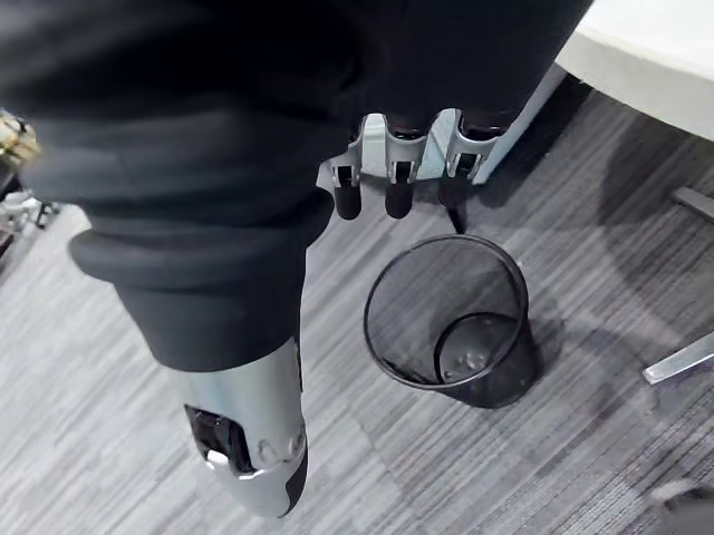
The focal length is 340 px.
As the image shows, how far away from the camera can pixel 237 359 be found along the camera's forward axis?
6.7cm

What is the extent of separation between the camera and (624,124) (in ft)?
2.248

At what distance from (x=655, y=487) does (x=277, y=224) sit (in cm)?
65.2

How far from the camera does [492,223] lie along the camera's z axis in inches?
29.45

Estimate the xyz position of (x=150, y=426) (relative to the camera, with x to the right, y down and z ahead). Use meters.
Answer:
(-0.670, 0.489, 1.117)

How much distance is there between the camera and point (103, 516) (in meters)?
1.024

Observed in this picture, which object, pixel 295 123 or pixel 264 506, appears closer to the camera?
pixel 295 123

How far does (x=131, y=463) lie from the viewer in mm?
1075

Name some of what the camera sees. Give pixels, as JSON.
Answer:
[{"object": "mesh bin", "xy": [446, 324]}]

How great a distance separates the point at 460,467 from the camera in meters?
0.580

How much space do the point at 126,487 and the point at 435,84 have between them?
4.516 feet

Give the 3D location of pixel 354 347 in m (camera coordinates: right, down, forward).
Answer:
(0.011, 0.160, 0.802)

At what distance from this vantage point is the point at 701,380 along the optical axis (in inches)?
18.46

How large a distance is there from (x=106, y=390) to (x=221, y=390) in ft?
5.672

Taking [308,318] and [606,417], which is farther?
[308,318]

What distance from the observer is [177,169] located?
1.70 inches

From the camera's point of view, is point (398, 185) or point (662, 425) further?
point (662, 425)

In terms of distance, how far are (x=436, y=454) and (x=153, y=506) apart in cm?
83.1
